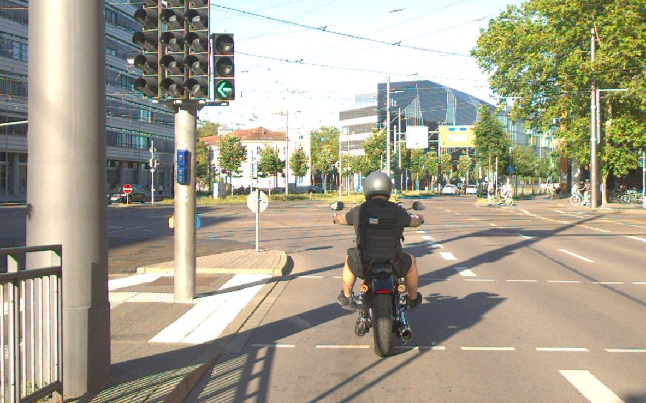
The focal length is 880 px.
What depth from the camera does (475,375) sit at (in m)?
7.10

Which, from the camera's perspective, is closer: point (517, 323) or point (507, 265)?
point (517, 323)

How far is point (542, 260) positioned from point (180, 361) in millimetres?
11427

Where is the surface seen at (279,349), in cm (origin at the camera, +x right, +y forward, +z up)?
(-39, 808, -128)

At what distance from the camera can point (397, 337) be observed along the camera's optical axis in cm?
730

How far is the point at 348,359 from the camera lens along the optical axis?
742 cm

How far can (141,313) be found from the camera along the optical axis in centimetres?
1001

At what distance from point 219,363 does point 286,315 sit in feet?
9.08

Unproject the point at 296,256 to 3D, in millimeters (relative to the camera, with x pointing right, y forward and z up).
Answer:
(-512, 17712, -1035)

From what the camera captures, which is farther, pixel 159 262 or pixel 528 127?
pixel 528 127

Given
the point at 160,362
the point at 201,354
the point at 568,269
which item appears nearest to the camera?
the point at 160,362

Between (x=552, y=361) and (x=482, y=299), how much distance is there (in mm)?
4057

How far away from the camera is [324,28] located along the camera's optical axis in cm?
2426

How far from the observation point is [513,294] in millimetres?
12216

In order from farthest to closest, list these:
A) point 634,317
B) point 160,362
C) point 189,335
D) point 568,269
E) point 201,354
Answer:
point 568,269, point 634,317, point 189,335, point 201,354, point 160,362

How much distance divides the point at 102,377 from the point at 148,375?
1.69ft

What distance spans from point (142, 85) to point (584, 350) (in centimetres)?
605

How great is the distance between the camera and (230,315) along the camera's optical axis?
10.0 m

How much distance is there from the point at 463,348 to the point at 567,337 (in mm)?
1405

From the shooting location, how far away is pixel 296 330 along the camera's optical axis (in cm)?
913

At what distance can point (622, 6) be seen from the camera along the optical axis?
206ft

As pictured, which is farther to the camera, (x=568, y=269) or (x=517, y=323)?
(x=568, y=269)

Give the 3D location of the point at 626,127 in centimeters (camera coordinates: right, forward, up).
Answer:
(2141, 6080, 499)
